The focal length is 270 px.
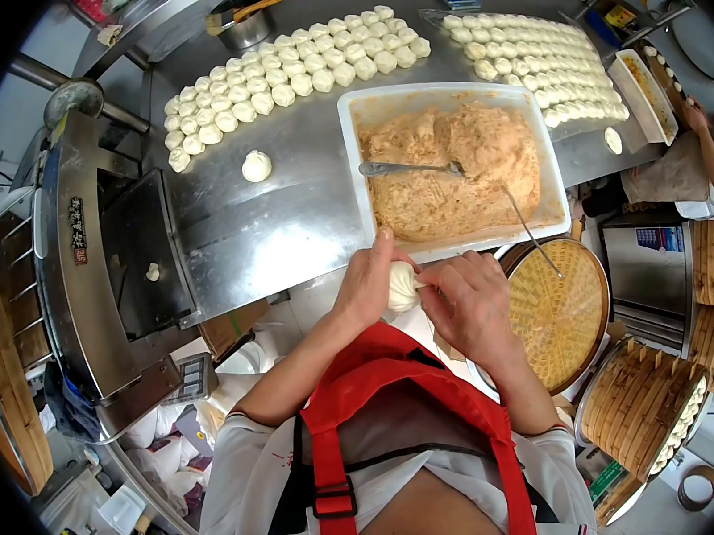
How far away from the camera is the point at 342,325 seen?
275mm

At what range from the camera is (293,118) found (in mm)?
477

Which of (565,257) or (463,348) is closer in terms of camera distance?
(463,348)

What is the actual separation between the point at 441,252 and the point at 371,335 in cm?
38.0

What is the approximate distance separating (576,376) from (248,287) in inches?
40.05

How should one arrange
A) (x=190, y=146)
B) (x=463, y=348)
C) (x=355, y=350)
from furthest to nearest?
(x=355, y=350)
(x=190, y=146)
(x=463, y=348)

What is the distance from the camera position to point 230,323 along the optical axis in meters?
0.693

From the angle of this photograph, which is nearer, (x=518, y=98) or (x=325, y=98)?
(x=518, y=98)

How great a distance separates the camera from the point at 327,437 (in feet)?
0.707

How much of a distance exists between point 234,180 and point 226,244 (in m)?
0.125

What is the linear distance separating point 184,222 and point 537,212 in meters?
0.709

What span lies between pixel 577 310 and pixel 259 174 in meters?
0.952

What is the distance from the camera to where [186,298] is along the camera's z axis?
0.485m

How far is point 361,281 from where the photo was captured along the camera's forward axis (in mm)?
264

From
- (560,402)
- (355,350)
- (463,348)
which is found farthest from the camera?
(560,402)

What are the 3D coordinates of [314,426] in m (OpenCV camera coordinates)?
(-0.044, 0.153, 0.232)

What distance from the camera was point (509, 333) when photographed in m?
0.238

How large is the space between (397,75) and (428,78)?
66 mm

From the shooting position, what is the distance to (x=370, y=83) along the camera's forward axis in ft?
1.552

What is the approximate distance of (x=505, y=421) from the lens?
0.235 metres

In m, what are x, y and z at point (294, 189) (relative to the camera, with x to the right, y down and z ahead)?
(-0.115, -0.142, 0.476)

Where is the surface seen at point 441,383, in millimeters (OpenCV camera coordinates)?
(84, 118, 251)

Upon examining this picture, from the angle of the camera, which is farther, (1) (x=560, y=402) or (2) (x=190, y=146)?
(1) (x=560, y=402)
